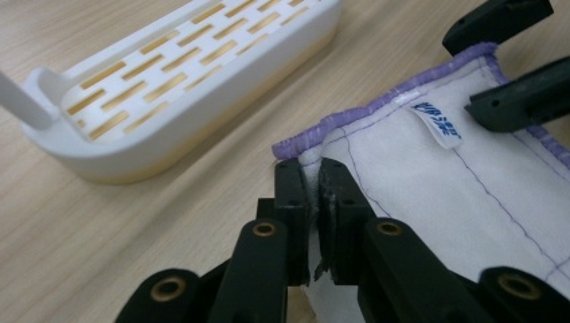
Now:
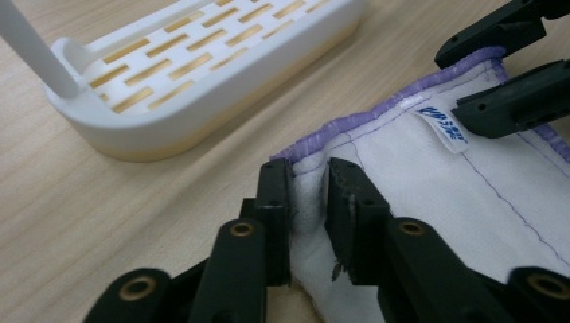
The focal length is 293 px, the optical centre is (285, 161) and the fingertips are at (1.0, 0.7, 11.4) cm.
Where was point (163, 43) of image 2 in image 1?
[139, 65]
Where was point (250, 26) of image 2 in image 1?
[225, 42]
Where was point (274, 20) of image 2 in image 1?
[249, 35]
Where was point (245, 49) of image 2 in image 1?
[219, 66]
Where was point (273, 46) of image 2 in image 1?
[248, 61]
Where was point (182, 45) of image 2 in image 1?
[157, 65]
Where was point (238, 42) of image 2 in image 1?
[213, 59]
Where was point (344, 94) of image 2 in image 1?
[321, 105]
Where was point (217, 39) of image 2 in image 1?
[191, 58]
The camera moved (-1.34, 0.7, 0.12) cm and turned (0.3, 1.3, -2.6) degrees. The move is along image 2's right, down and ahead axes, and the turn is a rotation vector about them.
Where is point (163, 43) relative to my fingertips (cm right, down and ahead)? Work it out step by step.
Match in image 1: (139, 65)
Lens distortion: small
Without the rotation = (139, 65) rotated by (-0.3, -1.3, 2.6) degrees = (135, 59)
Shift in x = 135 - 163 = -28 px
Pixels from centre = 135 - 285 = -150 px
Depth = (focal length · move right - pixels from centre · move ahead) / shift = (293 · (-1.34) - (-150) · 0.12) / (-28) = (-392.62 - (-18)) / (-28) = -374.62 / (-28) = 13.4 cm
Right of the camera = (x - centre x) · depth / focal length = (163 - 285) · 13.4 / 293 = -5.6 cm
Down from the camera = (y - centre y) · depth / focal length = (43 - 161) · 13.4 / 293 = -5.4 cm
From the fingertips = (right, down, depth) - fingertips = (-5.6, -5.4, 13.4) - (1.0, 0.7, 11.4) = (-6.6, -6.1, 2.0) cm
Is that point where the fingertips would close? no
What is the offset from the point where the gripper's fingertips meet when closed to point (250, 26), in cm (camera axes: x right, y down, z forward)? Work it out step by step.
Match in image 1: (225, 42)
Lens distortion: small
Without the rotation = (225, 42) rotated by (-0.3, -1.3, 2.6) degrees = (224, 40)
Shift in x = 224 - 250 = -26 px
Pixels from centre = 224 - 285 = -61 px
Depth = (focal length · move right - pixels from centre · move ahead) / shift = (293 · (-1.34) - (-61) · 0.12) / (-26) = (-392.62 - (-7.32)) / (-26) = -385.3 / (-26) = 14.8 cm
Right of the camera = (x - centre x) · depth / focal length = (250 - 285) · 14.8 / 293 = -1.8 cm
Down from the camera = (y - centre y) · depth / focal length = (26 - 161) · 14.8 / 293 = -6.8 cm
From the fingertips = (right, down, depth) - fingertips = (-1.8, -6.8, 14.8) - (1.0, 0.7, 11.4) = (-2.8, -7.5, 3.4) cm
Is that point where the fingertips would close? no
